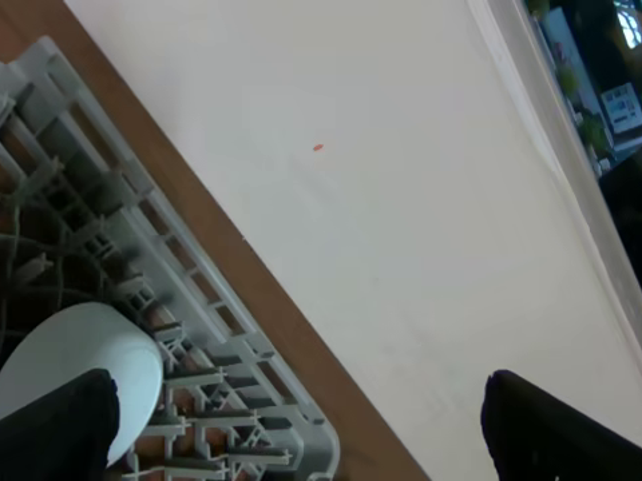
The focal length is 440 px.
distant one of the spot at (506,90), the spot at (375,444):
The spot at (375,444)
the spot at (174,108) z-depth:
49.3 centimetres
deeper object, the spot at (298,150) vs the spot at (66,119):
The spot at (298,150)
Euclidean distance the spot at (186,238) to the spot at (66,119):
14.1 centimetres
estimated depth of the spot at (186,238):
37.6 centimetres
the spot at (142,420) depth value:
31.4 centimetres
